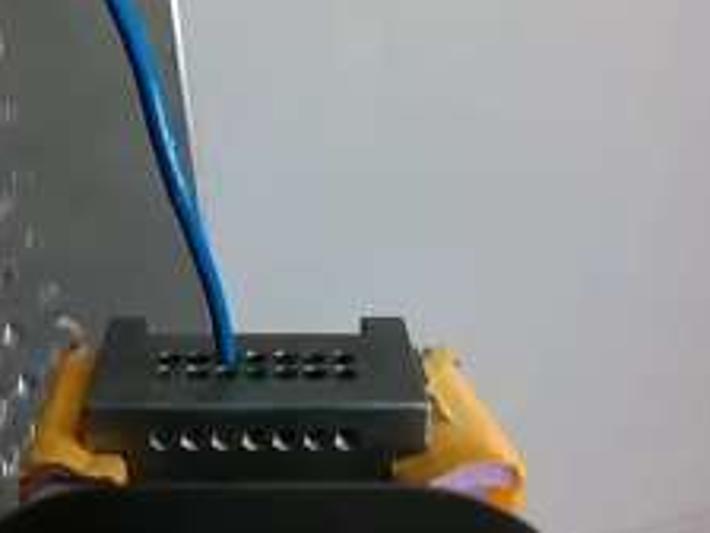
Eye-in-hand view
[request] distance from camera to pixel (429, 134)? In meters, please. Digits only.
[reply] 1.02
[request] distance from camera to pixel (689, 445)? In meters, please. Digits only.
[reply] 1.39
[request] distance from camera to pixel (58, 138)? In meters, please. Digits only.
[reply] 0.26
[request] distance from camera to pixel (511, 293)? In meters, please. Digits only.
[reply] 1.17
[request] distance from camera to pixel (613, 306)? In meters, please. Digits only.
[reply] 1.23
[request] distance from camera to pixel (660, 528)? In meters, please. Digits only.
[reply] 1.45
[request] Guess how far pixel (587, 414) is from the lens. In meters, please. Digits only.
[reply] 1.31
